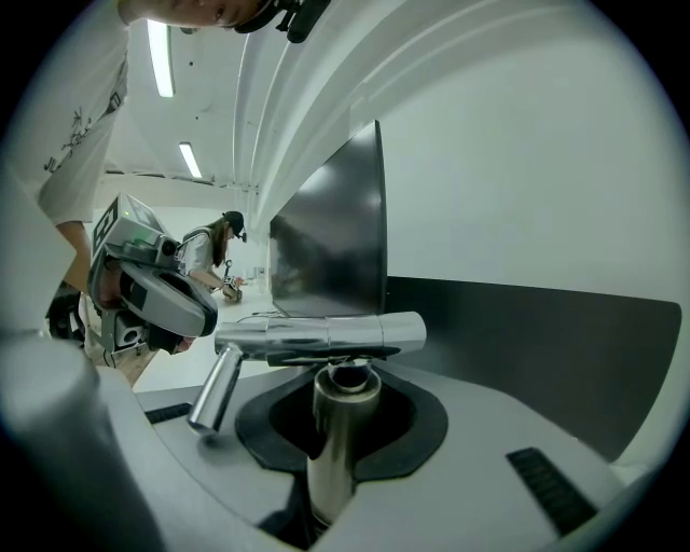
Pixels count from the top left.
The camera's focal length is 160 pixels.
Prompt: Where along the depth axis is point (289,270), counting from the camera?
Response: 45.0 centimetres or so.

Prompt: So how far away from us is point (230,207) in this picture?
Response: Around 359.1 centimetres.

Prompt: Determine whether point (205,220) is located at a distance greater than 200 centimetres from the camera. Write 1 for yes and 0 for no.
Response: 1

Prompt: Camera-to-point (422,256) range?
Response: About 35.4 centimetres.

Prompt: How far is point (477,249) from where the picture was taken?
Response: It's roughly 25.2 centimetres from the lens.

